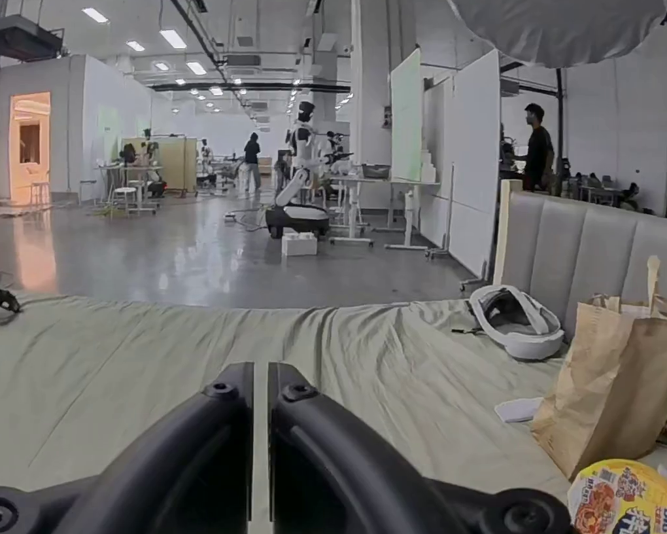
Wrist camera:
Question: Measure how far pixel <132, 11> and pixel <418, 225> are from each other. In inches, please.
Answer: 261.9

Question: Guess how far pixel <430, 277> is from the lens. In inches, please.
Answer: 123.1

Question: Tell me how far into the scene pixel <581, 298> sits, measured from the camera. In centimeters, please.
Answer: 78.9

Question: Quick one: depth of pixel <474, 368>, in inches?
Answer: 30.3

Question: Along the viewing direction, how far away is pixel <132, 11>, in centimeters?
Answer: 533.5

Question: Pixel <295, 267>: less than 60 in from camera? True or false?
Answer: False

